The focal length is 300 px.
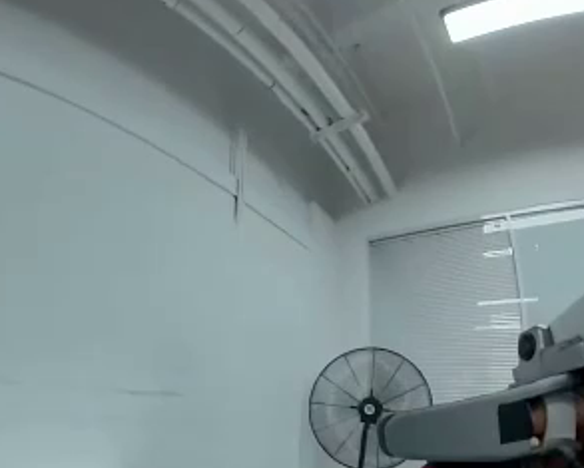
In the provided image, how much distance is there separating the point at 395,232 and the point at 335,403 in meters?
1.487

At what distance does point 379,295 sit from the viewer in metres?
2.579

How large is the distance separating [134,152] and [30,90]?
0.495m

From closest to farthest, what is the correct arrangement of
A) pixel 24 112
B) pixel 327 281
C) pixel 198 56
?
pixel 24 112 → pixel 198 56 → pixel 327 281

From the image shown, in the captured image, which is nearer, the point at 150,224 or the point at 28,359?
the point at 28,359

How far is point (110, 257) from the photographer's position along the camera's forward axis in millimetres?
975

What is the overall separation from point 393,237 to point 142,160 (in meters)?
2.126

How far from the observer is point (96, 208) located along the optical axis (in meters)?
0.988

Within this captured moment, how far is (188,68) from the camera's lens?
1.812 metres

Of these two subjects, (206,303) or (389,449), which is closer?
(389,449)

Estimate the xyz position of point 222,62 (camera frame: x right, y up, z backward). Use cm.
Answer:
(-41.2, 127.1, -220.4)

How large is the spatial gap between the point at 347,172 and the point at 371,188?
35.4 cm

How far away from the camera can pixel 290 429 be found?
171.7cm

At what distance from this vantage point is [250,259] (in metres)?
1.742

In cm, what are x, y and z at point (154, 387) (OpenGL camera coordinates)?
(-50.1, -57.8, -96.5)

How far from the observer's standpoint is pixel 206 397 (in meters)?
1.183

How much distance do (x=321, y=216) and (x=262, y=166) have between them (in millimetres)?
875

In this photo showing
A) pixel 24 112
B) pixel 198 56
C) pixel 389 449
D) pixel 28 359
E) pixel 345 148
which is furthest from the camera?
pixel 345 148

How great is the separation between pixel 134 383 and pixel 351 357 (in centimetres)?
156.2

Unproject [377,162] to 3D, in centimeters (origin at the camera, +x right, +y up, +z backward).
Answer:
(64.7, 54.4, -248.8)

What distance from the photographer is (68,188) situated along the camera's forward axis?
91.2 centimetres

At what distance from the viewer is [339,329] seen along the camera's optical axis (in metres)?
2.566
